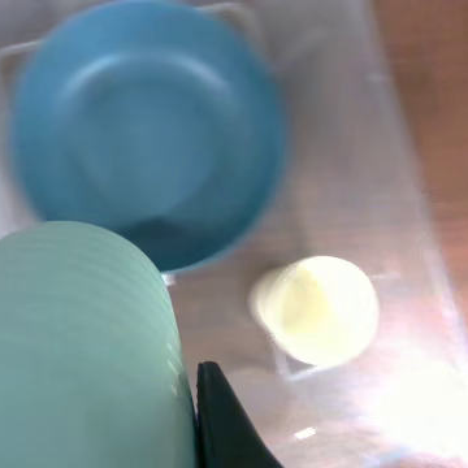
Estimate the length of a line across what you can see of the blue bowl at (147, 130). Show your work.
Physical size ≈ 20.8 cm
Edges: (22, 70), (277, 184)
Size in the image = sqrt((277 - 22)^2 + (184 - 70)^2) = 279 px
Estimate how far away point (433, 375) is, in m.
0.417
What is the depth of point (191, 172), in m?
0.365
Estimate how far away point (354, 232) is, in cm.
41.4
